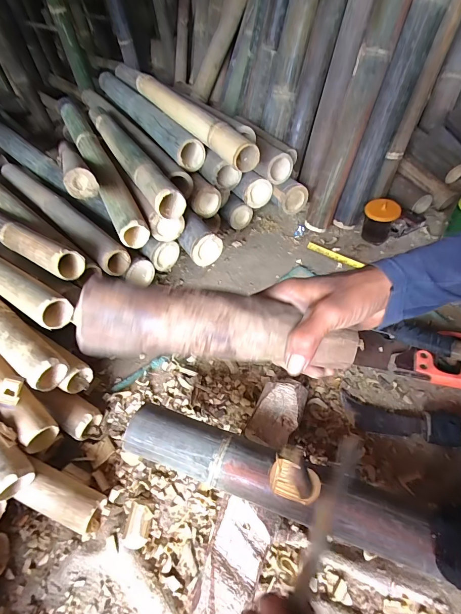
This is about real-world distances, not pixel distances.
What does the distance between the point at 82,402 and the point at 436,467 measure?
1.916 ft

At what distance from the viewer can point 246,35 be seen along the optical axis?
1104mm

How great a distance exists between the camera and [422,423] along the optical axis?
52.6 cm

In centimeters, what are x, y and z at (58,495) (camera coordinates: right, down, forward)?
(-24.7, 27.0, 47.2)

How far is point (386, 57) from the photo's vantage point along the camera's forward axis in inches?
26.92

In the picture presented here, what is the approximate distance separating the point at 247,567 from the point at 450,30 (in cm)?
104.3

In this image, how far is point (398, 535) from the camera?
37.7 cm

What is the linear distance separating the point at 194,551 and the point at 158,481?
109 millimetres

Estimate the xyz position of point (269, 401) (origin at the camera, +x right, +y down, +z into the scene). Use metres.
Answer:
(0.063, 0.154, 0.536)

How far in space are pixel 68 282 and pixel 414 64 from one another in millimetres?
800

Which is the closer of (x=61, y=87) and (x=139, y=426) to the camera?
(x=139, y=426)

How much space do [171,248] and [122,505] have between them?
491 mm

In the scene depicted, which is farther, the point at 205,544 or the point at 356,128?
the point at 356,128

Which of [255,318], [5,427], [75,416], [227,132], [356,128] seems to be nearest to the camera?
[255,318]

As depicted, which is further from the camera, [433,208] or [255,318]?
[433,208]

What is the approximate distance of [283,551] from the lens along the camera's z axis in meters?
0.45

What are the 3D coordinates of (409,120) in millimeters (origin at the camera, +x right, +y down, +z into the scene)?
(416, -434, 764)

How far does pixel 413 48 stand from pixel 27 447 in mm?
984

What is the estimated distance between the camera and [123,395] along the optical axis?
0.62m

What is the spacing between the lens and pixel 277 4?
2.795 feet

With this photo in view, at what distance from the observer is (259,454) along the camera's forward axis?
429mm

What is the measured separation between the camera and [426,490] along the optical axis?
47.7 centimetres

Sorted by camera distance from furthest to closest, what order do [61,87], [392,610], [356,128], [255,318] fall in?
[61,87], [356,128], [392,610], [255,318]
